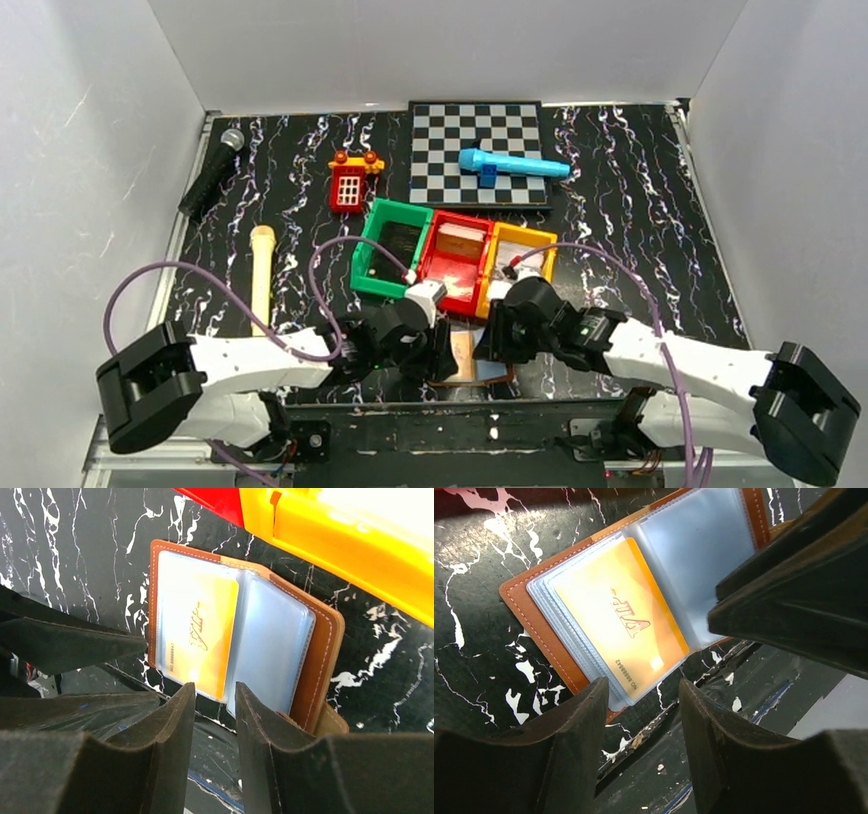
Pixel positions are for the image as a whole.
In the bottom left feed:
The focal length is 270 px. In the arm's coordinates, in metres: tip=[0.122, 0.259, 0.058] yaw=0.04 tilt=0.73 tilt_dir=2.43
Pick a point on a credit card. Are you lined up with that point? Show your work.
Credit card: at (200, 634)
Where the gripper would land if it went straight down: (238, 670)
Error right in the image ~ -0.030 m
Error up in the image ~ 0.018 m
Image right, in the arm's axes = (cos(yaw), sin(yaw)) = (cos(0.04), sin(0.04)) = (0.999, 0.040)
Image up, in the arm's axes = (-sin(yaw), cos(yaw)) = (-0.040, 0.999)
Move = error right * image right + error up * image up = -0.030 * (0.999, 0.040) + 0.018 * (-0.040, 0.999) = (-0.031, 0.017) m
New position = tip + move = (0.122, 0.259) + (-0.031, 0.017) = (0.091, 0.276) m
Distance to move = sqrt((-0.031)**2 + 0.017**2) = 0.035 m
Lined up (within 0.02 m)? 0.035 >= 0.02, so no
